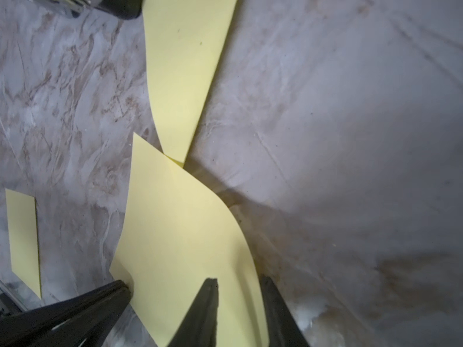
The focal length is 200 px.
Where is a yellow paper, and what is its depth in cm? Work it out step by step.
Pixel: (22, 221)
Opposite edges: (20, 193), (26, 284)
Size in the image = √((26 - 20)² + (284 - 193)²) = 91 px
Physical size ≈ 14.3 cm
Distance = focal length · physical size / size in the image = 200 · 14.3 / 91 = 31.4 cm
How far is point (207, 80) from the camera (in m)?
0.115
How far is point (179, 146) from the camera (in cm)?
13.0
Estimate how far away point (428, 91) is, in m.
0.076
